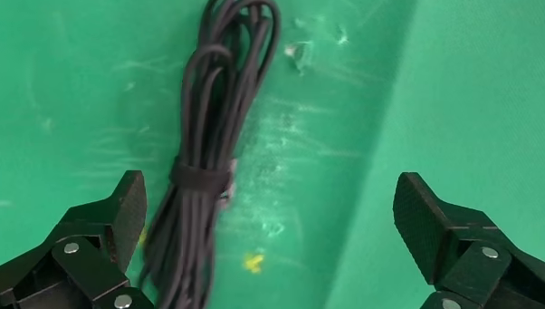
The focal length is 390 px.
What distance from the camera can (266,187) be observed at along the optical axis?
0.682 feet

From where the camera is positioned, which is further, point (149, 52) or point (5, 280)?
point (149, 52)

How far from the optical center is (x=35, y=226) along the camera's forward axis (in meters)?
0.197

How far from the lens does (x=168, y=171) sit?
0.193 meters

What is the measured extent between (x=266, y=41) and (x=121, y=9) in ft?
0.217

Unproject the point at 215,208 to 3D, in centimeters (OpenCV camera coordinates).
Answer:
(-3.0, 2.8, 19.5)

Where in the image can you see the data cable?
[213,165]

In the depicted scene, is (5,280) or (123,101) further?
(123,101)

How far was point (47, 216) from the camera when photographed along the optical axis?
0.196 meters

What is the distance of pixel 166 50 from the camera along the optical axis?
178 millimetres

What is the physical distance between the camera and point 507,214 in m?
0.241

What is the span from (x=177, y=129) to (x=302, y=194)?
0.249 feet

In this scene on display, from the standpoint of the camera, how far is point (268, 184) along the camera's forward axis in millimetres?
208

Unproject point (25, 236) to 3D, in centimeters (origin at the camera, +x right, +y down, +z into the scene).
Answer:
(-13.1, 4.3, 19.7)

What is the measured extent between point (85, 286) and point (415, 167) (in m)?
0.183

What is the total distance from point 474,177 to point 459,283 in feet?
0.500

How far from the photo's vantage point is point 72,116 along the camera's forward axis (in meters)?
0.180

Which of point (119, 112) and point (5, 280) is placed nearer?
point (5, 280)
